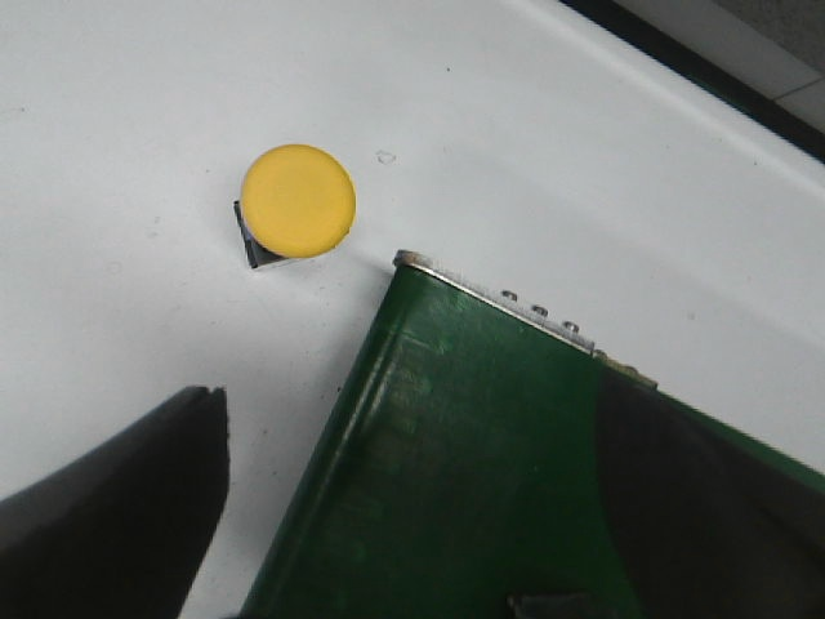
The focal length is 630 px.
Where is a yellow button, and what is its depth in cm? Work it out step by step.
Location: (298, 199)
Edge pixels: (238, 218), (353, 186)
Size in the image = √((353 - 238)² + (218 - 186)²) = 119 px
True size ≈ 4.0 cm
Depth = focal length · true size / size in the image = 630 · 4.0 / 119 = 21.2 cm
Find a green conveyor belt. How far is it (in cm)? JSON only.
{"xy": [451, 451], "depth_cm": 22.6}
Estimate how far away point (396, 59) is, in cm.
30.4
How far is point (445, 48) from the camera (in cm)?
31.1
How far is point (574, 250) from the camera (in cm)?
32.1
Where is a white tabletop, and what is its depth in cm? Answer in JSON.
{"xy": [143, 89], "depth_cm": 27.3}
